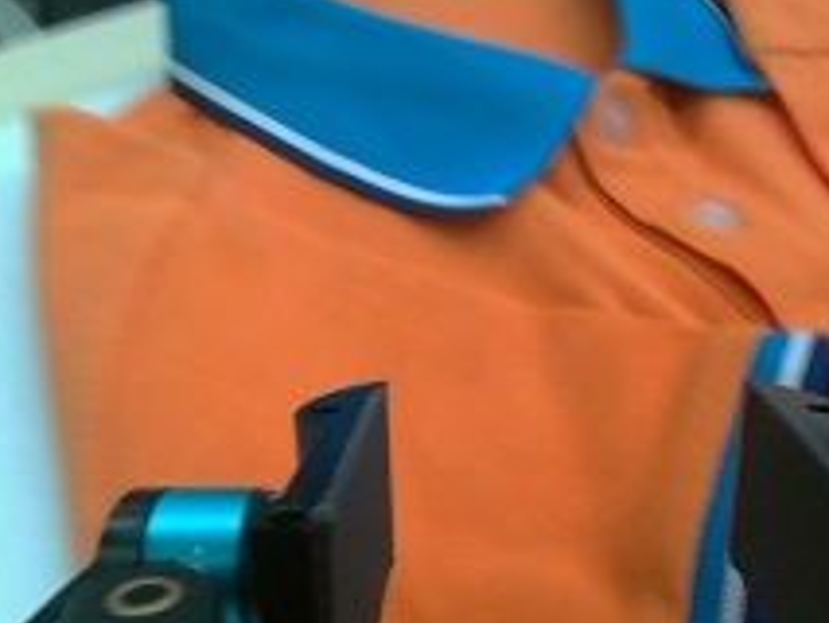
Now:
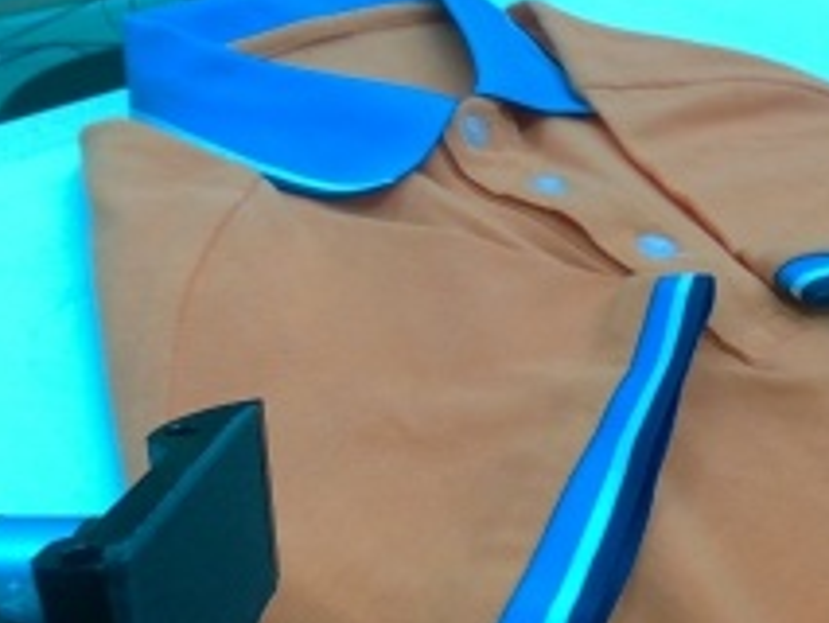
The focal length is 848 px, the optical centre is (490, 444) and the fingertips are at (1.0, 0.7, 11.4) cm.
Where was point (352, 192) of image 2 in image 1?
[455, 209]
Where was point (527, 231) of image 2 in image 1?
[680, 288]
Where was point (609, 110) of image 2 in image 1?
[792, 90]
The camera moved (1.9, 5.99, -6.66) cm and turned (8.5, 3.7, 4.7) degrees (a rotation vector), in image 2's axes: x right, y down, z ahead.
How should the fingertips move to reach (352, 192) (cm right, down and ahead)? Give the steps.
In image 1: (455, 209)
Lens distortion: small
With the camera's turn undone = (455, 209) rotated by (-8.5, -3.7, -4.7) degrees = (388, 345)
Disparity in y = 345 - 192 = 153 px
Pixels from centre = 345 - 444 = -99 px
Depth = (focal length × move down - pixels from centre × move ahead) / disparity = (848 × 5.99 - (-99) × (-6.66)) / 153 = (5079.52 - 659.34) / 153 = 4420.18 / 153 = 28.9 cm
Right of the camera = (x - centre x) × depth / focal length = (352 - 490) × 28.9 / 848 = -4.7 cm
Down from the camera = (y - centre y) × depth / focal length = (192 - 444) × 28.9 / 848 = -8.6 cm
Offset = (right, down, depth) - fingertips = (-4.7, -8.6, 28.9) - (1.0, 0.7, 11.4) = (-5.7, -9.3, 17.5) cm
Between the fingers? no
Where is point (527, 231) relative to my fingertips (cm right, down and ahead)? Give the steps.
In image 1: (680, 288)
Lens distortion: small
With the camera's turn undone = (680, 288) rotated by (-8.5, -3.7, -4.7) degrees = (613, 404)
Disparity in y = 404 - 231 = 173 px
Pixels from centre = 404 - 444 = -40 px
Depth = (focal length × move down - pixels from centre × move ahead) / disparity = (848 × 5.99 - (-40) × (-6.66)) / 173 = (5079.52 - 266.4) / 173 = 4813.12 / 173 = 27.8 cm
Right of the camera = (x - centre x) × depth / focal length = (527 - 490) × 27.8 / 848 = 1.2 cm
Down from the camera = (y - centre y) × depth / focal length = (231 - 444) × 27.8 / 848 = -7.0 cm
Offset = (right, down, depth) - fingertips = (1.2, -7.0, 27.8) - (1.0, 0.7, 11.4) = (0.2, -7.7, 16.4) cm
Between the fingers? no
